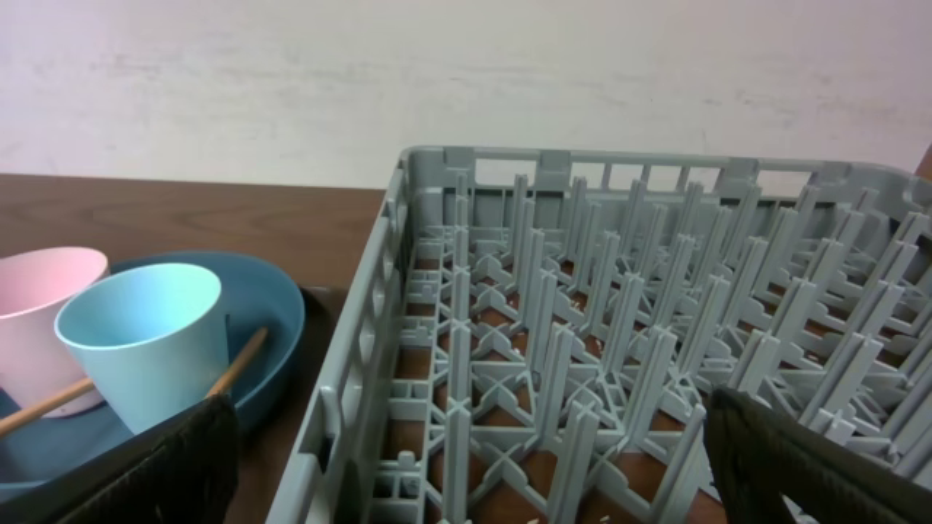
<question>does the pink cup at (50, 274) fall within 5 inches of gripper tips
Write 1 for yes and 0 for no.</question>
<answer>0</answer>
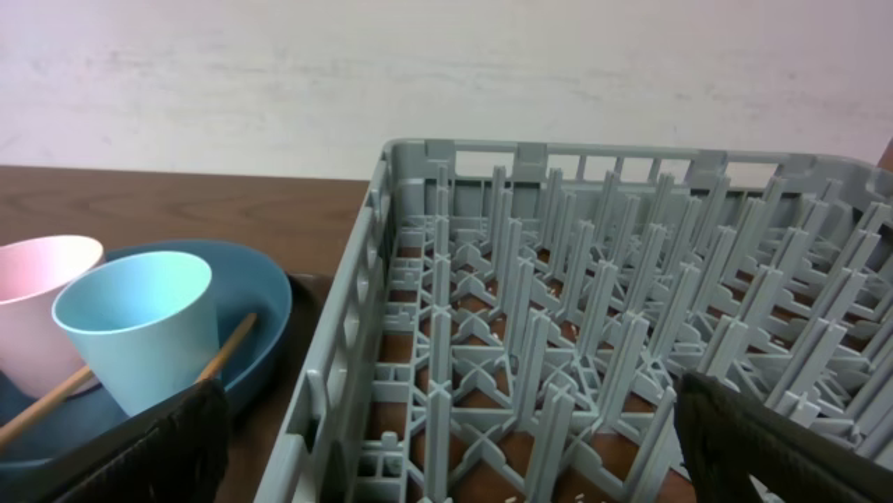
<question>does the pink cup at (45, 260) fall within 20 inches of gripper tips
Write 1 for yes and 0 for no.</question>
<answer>1</answer>
